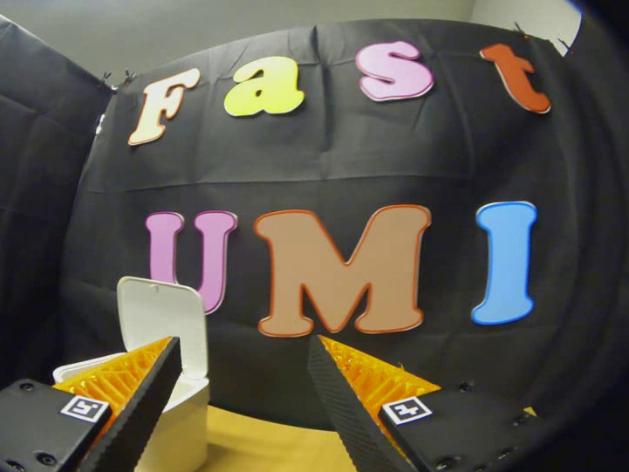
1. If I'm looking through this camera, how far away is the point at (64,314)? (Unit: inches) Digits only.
28.8
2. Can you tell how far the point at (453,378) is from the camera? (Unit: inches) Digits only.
20.0
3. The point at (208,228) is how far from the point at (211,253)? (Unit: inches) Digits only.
2.8
